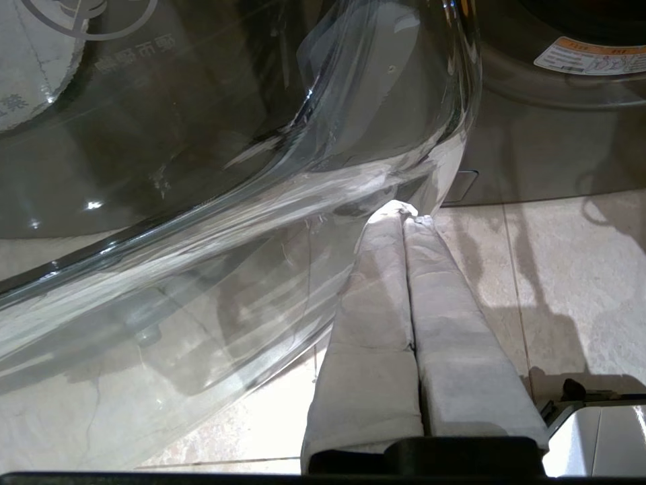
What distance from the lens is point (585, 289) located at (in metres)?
0.69

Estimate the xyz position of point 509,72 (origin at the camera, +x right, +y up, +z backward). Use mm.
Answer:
(194, 177, -439)

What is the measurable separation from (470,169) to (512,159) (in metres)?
0.06

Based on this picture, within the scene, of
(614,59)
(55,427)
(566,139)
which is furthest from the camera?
(55,427)

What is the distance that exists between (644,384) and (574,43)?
1.761ft

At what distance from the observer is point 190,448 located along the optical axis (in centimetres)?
64.8

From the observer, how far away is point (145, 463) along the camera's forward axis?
653 millimetres

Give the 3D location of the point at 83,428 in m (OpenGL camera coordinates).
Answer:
(-0.347, -0.270, -0.652)

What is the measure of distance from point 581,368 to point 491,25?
53.5 cm

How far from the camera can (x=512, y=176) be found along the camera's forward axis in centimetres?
63.2

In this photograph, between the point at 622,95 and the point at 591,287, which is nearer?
the point at 622,95

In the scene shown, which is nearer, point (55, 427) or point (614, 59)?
point (614, 59)

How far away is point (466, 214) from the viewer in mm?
741

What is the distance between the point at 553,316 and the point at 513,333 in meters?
0.07

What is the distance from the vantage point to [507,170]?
61.1 cm

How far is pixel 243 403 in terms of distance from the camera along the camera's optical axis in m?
0.67

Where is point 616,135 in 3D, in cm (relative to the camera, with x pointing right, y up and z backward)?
(37.5, 13.7, -52.6)

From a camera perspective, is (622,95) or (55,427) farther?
(55,427)

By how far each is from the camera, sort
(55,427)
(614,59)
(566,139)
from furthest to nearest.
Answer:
1. (55,427)
2. (566,139)
3. (614,59)

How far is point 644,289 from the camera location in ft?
2.23

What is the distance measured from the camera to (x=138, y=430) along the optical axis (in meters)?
0.65

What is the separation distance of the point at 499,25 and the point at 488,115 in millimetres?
104

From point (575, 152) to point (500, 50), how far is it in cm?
23.3
